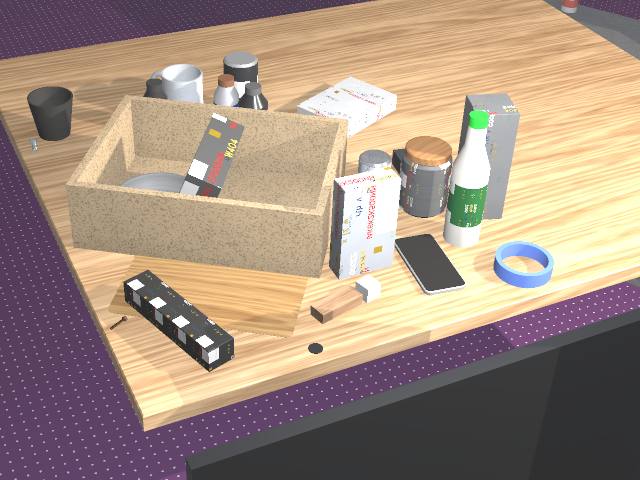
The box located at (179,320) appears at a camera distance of 5 feet.
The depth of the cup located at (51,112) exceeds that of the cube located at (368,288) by 1 foot.
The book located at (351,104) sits 6 feet from the camera.
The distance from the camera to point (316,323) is 5 feet.
